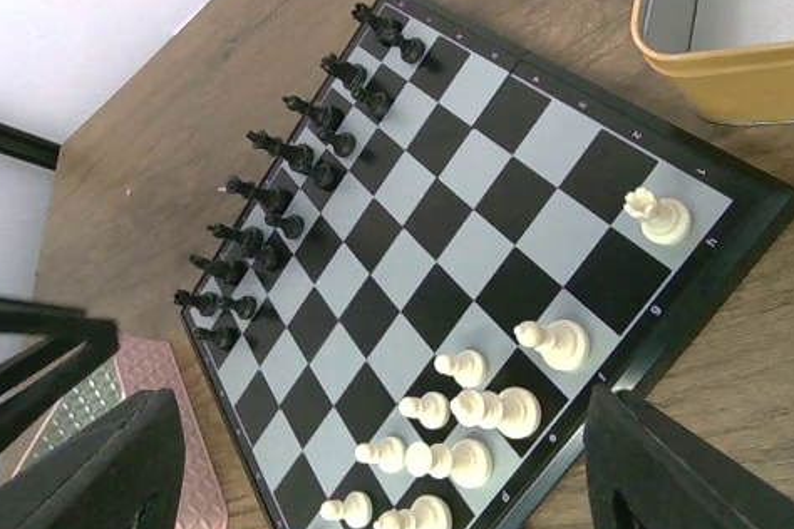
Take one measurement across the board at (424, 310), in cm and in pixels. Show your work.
True span: about 27.6 cm
Edges: (266, 512), (600, 88)
Span in pixels = sqrt((600 - 266)^2 + (512 - 88)^2) = 540 px
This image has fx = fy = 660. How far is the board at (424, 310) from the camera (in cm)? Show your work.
Depth = focal length * true span / span in pixels = 660 * 27.6 / 540 = 33.7 cm
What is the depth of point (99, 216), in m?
0.694
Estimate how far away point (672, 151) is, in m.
0.255
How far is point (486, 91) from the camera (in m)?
0.335
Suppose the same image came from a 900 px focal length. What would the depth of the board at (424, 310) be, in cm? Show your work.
Depth = focal length * true span / span in pixels = 900 * 27.6 / 540 = 46.0 cm
